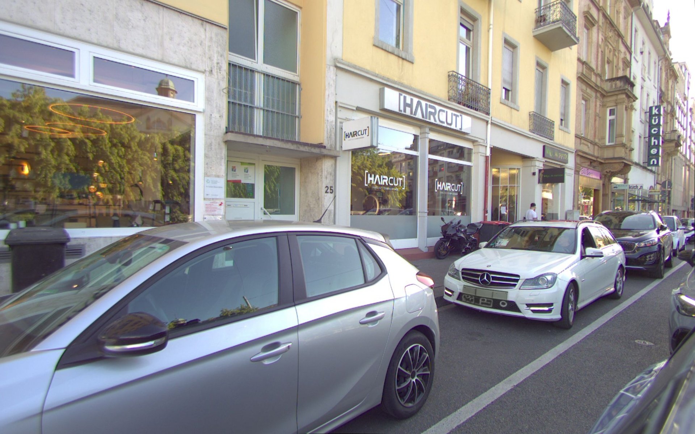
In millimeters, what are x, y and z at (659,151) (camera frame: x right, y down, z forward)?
(25356, -4752, 28763)

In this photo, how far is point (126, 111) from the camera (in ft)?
20.3

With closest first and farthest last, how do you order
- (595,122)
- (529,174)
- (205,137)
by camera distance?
(205,137), (529,174), (595,122)

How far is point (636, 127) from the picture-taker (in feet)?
88.2

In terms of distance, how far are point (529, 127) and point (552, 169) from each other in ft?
7.37

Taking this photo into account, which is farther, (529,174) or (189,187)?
(529,174)

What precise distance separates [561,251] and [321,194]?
14.8 ft

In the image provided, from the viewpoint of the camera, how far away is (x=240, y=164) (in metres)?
7.38

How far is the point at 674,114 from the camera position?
127 feet

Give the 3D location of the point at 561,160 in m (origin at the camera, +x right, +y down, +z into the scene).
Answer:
(10.29, -2.35, 16.89)

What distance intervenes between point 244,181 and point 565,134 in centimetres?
1600

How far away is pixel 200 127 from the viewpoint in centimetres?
602

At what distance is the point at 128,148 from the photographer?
1106cm

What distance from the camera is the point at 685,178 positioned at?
45832 mm

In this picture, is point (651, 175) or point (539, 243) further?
point (651, 175)

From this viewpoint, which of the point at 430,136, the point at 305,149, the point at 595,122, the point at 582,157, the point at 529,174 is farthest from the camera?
the point at 595,122

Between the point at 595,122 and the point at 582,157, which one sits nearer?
the point at 582,157

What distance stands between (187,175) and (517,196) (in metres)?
14.6

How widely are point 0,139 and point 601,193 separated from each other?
2866 cm

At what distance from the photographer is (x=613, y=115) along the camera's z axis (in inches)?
831

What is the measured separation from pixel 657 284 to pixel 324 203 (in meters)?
7.39

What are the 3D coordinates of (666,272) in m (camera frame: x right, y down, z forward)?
(7.97, 1.42, 8.85)

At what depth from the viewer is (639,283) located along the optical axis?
8.06 metres
